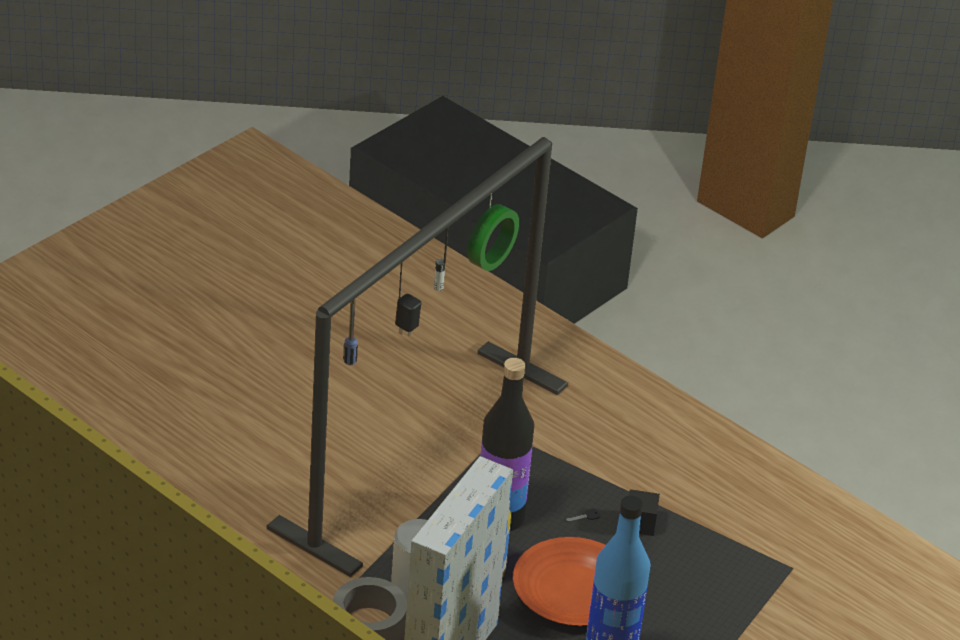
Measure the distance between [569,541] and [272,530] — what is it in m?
0.45

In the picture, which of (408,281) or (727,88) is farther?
(727,88)

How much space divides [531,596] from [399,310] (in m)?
0.46

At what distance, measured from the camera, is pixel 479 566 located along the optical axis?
12.227 feet

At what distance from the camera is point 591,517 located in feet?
13.42

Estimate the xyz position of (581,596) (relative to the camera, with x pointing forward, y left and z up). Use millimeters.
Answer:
(3954, -150, -408)

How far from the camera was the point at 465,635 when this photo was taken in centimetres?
378.0

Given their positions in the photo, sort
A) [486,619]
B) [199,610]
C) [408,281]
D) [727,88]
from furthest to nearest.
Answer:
[727,88], [408,281], [486,619], [199,610]

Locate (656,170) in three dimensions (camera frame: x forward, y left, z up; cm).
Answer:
(642.3, -42.3, 35.8)

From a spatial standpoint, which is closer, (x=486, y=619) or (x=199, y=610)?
(x=199, y=610)

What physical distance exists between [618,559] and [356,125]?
115.02 inches

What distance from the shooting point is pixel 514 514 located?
4.04 metres

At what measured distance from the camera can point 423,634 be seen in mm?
3683

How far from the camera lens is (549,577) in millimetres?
3981

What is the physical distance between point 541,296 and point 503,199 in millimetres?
254

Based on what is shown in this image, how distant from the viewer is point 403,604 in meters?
3.86

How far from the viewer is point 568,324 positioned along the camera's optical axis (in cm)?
445.4

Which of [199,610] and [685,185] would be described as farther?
[685,185]

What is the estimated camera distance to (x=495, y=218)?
13.083 feet

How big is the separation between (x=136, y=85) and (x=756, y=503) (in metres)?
2.80

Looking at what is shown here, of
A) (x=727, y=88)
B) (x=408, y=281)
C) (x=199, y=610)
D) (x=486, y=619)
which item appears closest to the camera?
(x=199, y=610)

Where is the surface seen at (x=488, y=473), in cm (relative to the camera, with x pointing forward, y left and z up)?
(370.1, -1.2, -21.2)

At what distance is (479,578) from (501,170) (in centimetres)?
63.3
